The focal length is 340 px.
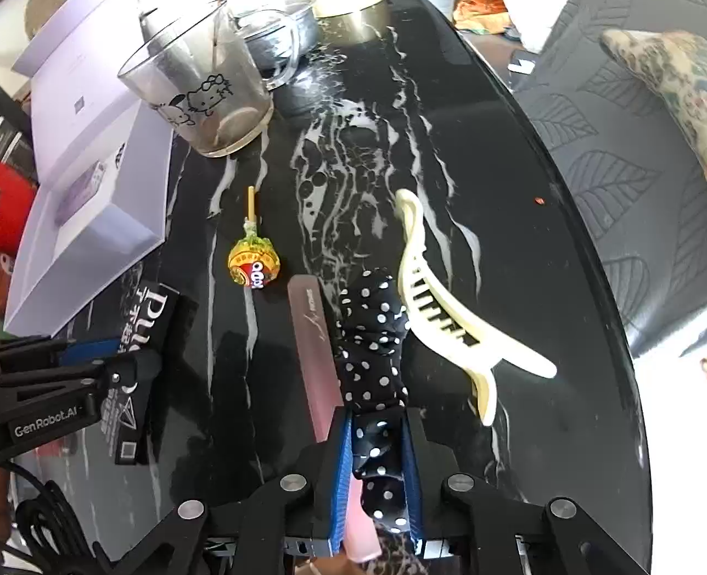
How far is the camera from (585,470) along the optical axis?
0.347 feet

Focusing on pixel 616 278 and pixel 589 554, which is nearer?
pixel 589 554

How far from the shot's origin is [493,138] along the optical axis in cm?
18.2

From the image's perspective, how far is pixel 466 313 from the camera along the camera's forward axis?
128mm

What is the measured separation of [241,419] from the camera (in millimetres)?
158

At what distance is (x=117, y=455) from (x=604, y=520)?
0.887 ft

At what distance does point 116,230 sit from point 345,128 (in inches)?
6.93

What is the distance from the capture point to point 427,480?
0.07 metres

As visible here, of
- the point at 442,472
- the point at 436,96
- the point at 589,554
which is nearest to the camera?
the point at 589,554

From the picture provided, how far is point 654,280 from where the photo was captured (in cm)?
20.7

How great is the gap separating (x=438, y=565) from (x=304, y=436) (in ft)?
0.29

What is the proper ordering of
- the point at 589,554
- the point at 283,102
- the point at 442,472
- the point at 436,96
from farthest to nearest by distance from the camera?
1. the point at 283,102
2. the point at 436,96
3. the point at 442,472
4. the point at 589,554

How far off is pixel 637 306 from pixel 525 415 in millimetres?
213

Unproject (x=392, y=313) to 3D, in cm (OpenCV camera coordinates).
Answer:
(1.4, 0.9, 12.2)

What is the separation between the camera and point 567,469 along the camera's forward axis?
109 millimetres

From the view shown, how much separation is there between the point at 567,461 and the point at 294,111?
0.939 ft

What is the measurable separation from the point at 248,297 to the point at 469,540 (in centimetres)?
16.2

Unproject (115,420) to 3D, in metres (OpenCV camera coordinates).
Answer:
(-0.150, 0.076, 0.159)

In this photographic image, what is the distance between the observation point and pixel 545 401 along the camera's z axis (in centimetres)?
12.4

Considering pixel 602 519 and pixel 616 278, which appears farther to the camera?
pixel 616 278

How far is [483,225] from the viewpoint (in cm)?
16.2

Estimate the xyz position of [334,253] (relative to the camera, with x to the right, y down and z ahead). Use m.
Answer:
(-0.010, -0.018, 0.178)

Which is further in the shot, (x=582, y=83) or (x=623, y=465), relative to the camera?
(x=582, y=83)
